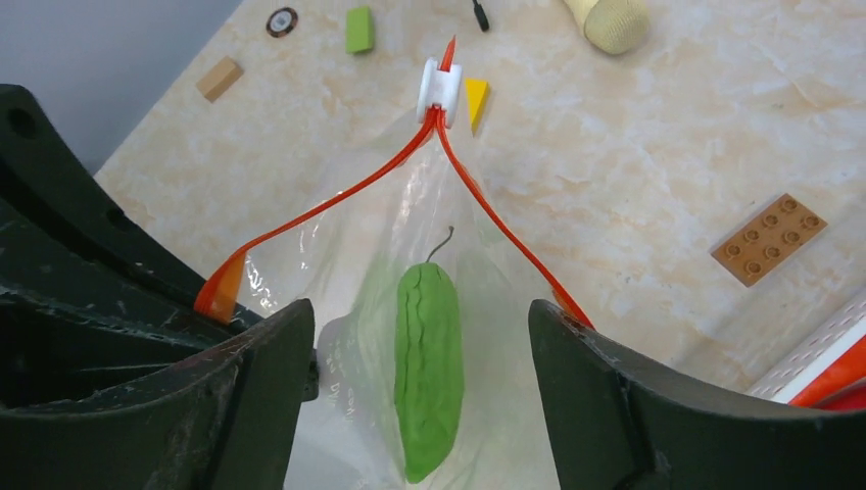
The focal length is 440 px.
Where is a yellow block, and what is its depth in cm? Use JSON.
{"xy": [476, 86], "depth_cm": 39.1}
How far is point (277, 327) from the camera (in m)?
0.113
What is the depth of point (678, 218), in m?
0.324
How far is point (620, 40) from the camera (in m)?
0.352
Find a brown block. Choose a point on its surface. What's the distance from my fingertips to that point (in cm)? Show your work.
Where the fingertips would meet: pixel (421, 309), depth: about 14.9 cm
Brown block: pixel (785, 225), depth: about 29.5 cm
Forward = object depth - fingertip depth = 29.5 - 14.9 = 14.6 cm
Right of the fingertips: about 24.3 cm
Down from the fingertips: about -3.6 cm
Distance = sqrt(forward^2 + right^2 + down^2) = sqrt(14.6^2 + 24.3^2 + (-3.6)^2) = 28.6 cm
